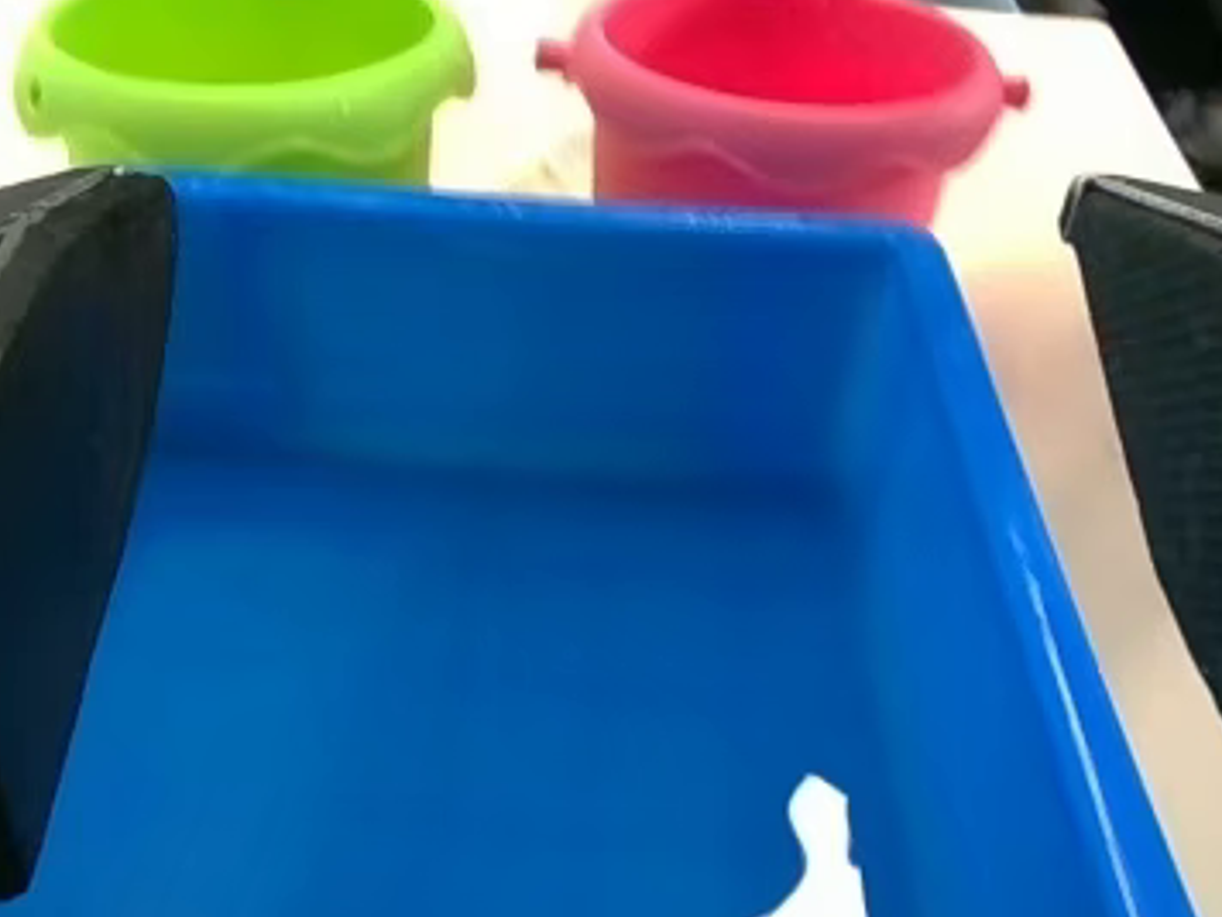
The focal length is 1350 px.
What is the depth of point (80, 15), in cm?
33.7
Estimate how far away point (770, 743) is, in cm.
25.6
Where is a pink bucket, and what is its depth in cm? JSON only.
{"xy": [736, 63], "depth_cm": 38.5}
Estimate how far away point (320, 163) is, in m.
0.323
